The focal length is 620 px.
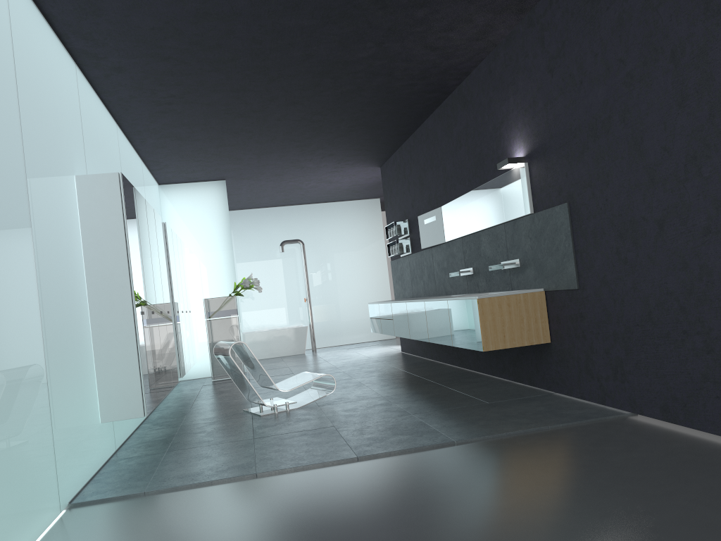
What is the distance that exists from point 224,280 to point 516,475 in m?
9.03

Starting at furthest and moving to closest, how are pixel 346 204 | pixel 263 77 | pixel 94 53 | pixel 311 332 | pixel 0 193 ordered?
1. pixel 346 204
2. pixel 311 332
3. pixel 263 77
4. pixel 94 53
5. pixel 0 193

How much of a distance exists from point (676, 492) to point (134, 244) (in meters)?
4.85

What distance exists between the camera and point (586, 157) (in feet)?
17.7

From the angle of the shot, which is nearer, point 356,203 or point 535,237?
point 535,237

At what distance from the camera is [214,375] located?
442 inches

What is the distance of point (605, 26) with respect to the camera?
494 cm

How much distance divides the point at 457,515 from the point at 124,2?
181 inches

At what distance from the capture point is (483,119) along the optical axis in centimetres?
745

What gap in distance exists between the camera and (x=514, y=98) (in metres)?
6.61

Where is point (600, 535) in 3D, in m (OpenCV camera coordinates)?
(1.12, 1.17, 2.91)

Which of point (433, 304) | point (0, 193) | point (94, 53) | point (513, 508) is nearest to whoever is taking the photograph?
point (513, 508)

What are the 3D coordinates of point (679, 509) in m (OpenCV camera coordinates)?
(1.59, 1.12, 3.10)

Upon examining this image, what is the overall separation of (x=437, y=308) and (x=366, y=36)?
3.19m

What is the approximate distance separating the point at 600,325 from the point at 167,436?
4.40 metres

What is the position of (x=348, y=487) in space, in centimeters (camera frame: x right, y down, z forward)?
(-8, 133, 407)

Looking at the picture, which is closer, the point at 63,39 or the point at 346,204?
the point at 63,39

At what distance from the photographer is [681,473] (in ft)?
11.9

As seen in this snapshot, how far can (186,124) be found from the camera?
8424 millimetres

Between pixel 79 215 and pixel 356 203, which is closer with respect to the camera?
pixel 79 215

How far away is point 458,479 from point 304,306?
40.7 ft

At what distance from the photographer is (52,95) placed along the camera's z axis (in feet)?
16.8

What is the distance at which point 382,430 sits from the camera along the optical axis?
5.57 m
